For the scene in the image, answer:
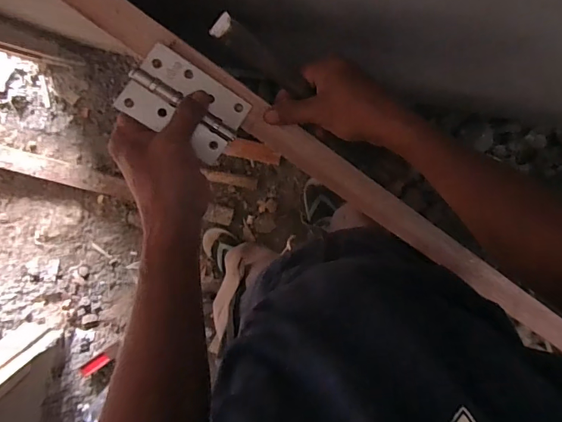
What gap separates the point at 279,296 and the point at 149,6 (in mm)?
423

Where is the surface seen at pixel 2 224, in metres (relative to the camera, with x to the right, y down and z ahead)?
(-0.824, 0.030, 1.364)

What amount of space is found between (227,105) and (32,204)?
3.820 feet

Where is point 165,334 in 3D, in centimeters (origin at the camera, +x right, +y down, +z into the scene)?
(-9.6, 10.4, 37.3)

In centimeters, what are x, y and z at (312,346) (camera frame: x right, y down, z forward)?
(2.7, 10.6, 32.2)

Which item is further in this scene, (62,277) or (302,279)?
(62,277)

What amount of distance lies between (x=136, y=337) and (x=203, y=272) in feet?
3.320

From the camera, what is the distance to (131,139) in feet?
1.214

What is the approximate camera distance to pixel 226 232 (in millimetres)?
1350

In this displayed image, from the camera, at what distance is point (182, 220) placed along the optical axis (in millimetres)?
374

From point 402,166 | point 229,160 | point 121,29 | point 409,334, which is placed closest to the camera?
point 409,334

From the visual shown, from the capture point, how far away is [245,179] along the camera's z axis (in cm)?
130.7

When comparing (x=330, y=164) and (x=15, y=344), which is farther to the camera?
(x=15, y=344)

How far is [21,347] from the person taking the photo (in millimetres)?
1298

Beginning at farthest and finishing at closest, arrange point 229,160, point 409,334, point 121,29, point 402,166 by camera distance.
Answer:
point 229,160 → point 402,166 → point 121,29 → point 409,334

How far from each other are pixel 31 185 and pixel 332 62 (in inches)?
47.97

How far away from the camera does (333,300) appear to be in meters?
0.371

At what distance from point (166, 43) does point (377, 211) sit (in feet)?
0.889

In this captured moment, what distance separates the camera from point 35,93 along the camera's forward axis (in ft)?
4.113

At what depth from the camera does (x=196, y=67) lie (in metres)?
0.384

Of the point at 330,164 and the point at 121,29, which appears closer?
the point at 121,29

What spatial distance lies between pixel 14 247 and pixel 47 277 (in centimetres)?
13.7

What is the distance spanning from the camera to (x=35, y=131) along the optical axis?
128.7cm
